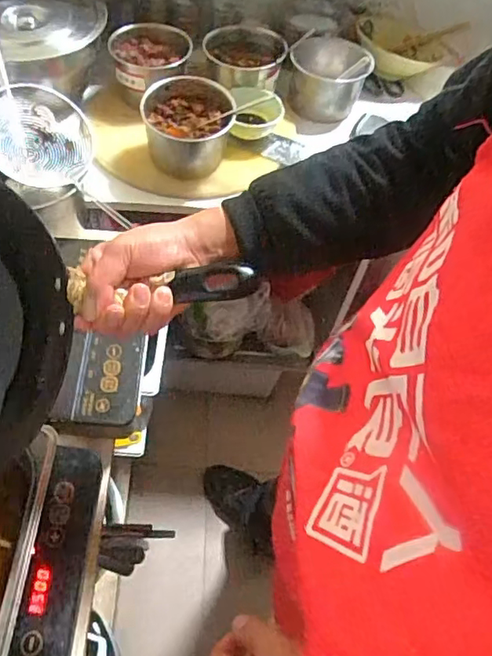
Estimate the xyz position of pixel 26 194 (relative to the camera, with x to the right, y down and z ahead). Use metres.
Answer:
(-0.310, -0.188, 0.730)

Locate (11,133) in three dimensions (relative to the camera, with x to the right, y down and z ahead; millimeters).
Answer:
(-347, -289, 753)

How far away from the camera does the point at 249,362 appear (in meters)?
1.265

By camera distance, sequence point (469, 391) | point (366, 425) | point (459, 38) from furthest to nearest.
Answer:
point (459, 38) → point (366, 425) → point (469, 391)

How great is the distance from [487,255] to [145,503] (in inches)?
45.76

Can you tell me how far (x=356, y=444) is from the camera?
34.9 cm

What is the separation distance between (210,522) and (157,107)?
91.0 cm

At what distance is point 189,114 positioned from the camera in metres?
0.902

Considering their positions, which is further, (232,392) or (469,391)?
(232,392)

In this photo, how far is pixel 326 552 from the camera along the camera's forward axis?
0.318 meters

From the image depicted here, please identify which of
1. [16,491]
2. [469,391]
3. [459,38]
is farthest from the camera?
[459,38]

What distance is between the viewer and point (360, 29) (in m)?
1.097

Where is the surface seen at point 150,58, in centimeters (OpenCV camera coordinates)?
(-18.1, -51.1, 98.0)

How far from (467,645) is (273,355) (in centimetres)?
101.1

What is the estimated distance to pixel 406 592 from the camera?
28.1 centimetres

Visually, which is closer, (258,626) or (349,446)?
(349,446)

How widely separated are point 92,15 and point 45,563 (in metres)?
0.928

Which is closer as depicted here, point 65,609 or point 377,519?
point 377,519

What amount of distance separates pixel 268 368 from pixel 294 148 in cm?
50.4

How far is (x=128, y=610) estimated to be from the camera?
3.859 feet

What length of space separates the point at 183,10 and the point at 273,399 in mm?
956

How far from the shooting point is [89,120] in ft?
3.115

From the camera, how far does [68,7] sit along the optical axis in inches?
37.30
